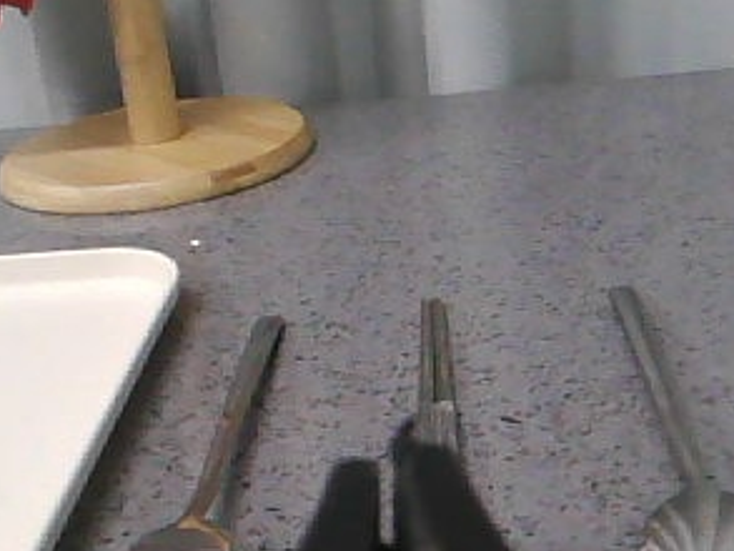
What distance separates point (x=11, y=196) from the camera, in m? Number only. Answer: 0.558
I'm trying to figure out if point (x=527, y=88) or point (x=417, y=321) is closer to the camera. Which? Answer: point (x=417, y=321)
From the camera's point of view, which is nearer: point (x=404, y=254) or point (x=181, y=434)? Answer: point (x=181, y=434)
What's nearer the camera in this picture, point (x=259, y=201) or point (x=21, y=464)? Answer: point (x=21, y=464)
Straight-line distance, point (x=21, y=464) to point (x=259, y=201), in m? Number only. Answer: 0.208
